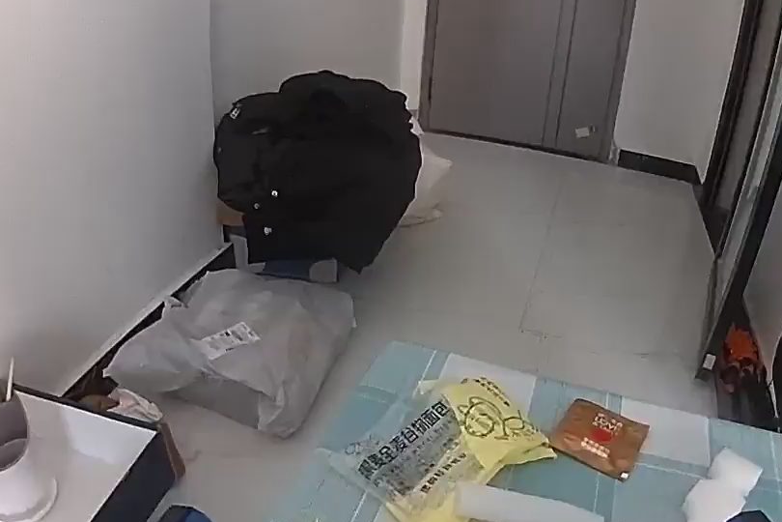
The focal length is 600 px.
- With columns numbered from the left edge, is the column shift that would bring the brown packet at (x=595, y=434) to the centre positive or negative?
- Negative
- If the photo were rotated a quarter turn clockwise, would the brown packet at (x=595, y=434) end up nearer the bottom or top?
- Bottom
